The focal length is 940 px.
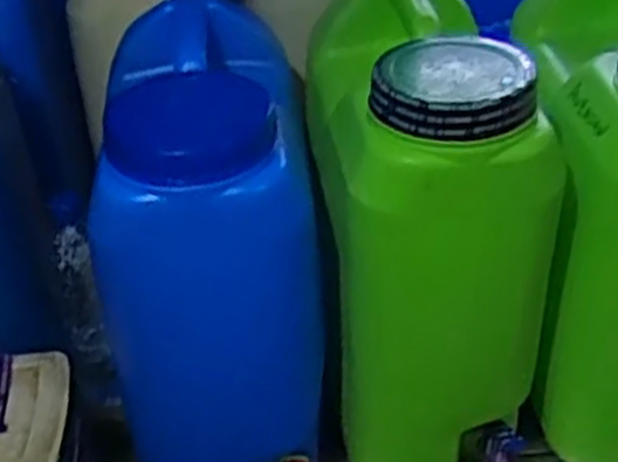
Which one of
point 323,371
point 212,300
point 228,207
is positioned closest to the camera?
point 228,207

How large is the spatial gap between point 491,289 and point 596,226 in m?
0.099

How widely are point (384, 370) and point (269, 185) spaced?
236 millimetres

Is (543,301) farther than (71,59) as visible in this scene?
No

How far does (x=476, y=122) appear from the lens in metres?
0.686

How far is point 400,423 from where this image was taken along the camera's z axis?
875mm

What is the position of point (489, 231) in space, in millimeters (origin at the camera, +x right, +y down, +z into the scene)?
(140, 0, 731)

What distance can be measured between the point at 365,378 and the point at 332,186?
18.6 centimetres

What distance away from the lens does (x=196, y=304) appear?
768 millimetres

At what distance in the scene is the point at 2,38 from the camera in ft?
3.177

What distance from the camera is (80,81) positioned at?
1101 millimetres

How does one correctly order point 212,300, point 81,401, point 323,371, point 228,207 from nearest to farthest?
point 228,207 → point 212,300 → point 323,371 → point 81,401

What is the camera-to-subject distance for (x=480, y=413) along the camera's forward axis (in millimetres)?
868

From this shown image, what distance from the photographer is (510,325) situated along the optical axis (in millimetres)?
814

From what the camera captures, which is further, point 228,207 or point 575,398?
point 575,398

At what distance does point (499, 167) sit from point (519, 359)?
0.745 feet

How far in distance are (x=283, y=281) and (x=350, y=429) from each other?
0.214m

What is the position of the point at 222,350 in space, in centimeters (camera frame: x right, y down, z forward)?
(-7.5, 10.4, 81.1)

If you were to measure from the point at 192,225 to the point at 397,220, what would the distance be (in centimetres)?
15.3

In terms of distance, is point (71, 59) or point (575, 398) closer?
point (575, 398)

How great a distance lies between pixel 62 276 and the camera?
935 millimetres

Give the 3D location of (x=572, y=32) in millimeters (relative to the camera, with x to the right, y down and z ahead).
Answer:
(266, -201, 951)

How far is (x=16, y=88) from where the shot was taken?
3.243 feet
